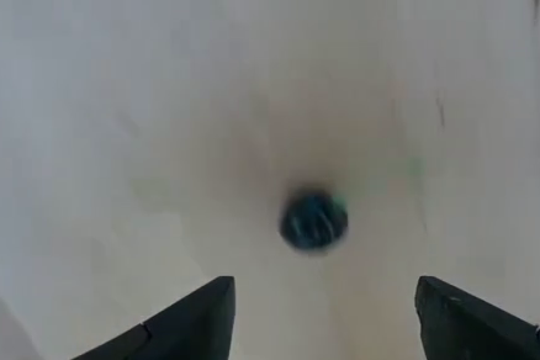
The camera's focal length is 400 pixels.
<question>Is the dark berry still farther away than 3 cm along the line the tool tip is pointing?
A: Yes
B: No</question>
<answer>A</answer>
